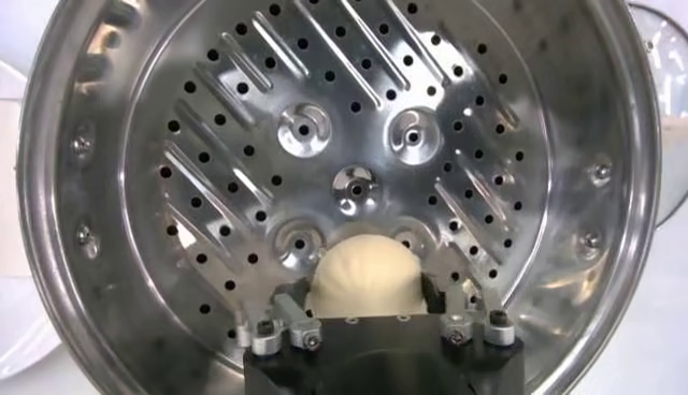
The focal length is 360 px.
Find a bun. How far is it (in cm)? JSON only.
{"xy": [366, 278], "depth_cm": 22.3}
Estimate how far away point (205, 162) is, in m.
0.216
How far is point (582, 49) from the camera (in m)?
0.183
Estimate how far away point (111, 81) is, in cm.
17.5
